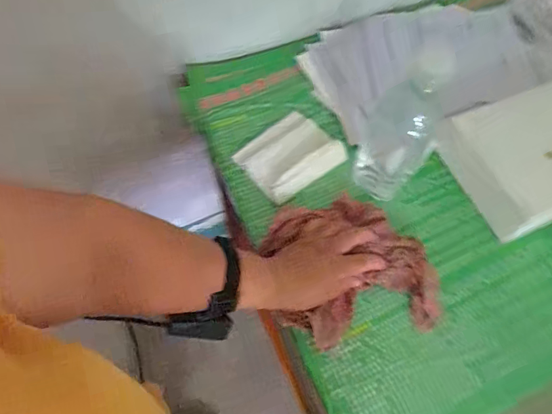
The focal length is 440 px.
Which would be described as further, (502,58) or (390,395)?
(502,58)

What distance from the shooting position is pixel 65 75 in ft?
2.05

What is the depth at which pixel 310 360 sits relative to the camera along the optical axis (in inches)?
20.73

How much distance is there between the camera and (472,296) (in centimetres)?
57.4

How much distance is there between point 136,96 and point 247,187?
0.27 metres

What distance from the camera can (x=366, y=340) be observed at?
21.35 inches

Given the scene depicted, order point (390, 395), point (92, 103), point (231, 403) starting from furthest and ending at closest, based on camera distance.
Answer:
point (231, 403), point (92, 103), point (390, 395)

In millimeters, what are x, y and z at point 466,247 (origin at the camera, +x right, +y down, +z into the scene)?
(260, 55, 602)

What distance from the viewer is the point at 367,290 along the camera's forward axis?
0.56 meters

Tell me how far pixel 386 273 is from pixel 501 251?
17.2 cm

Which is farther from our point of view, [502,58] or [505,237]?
[502,58]

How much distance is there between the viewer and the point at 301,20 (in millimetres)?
731

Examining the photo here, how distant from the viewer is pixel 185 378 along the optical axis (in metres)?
1.26

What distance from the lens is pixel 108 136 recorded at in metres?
0.78

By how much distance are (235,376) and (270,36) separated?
93.1cm

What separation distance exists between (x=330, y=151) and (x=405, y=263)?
190mm

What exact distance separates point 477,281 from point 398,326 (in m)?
0.13

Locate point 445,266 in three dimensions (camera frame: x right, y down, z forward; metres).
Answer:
(0.228, 0.079, 0.591)

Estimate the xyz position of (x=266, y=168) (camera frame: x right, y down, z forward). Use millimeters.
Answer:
(-13, -55, 640)

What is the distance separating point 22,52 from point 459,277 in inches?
24.97

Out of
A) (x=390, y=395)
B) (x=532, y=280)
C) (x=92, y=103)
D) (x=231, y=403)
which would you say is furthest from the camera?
(x=231, y=403)

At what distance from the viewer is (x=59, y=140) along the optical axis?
2.498 feet

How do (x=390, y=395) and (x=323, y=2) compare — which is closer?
(x=390, y=395)
